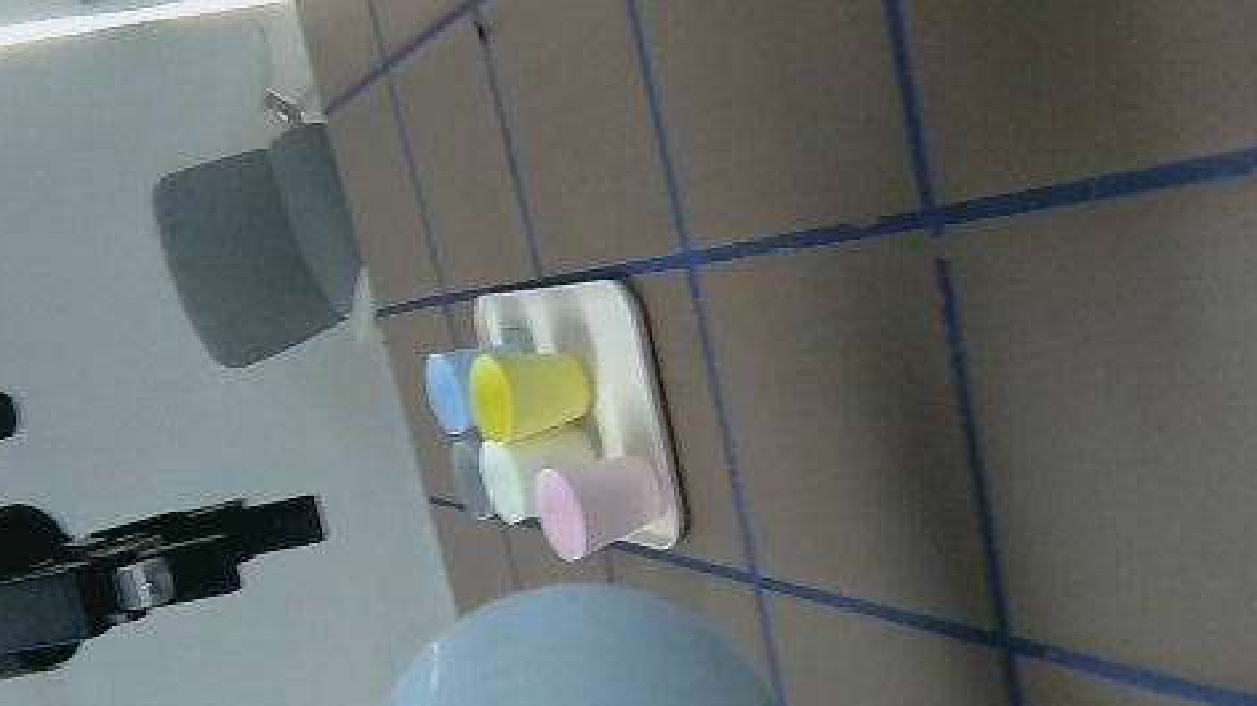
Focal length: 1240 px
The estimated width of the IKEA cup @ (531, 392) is 6.9 centimeters.
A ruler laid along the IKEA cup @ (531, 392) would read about 10.5 centimeters.
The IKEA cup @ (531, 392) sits 103.2 centimeters from the camera.
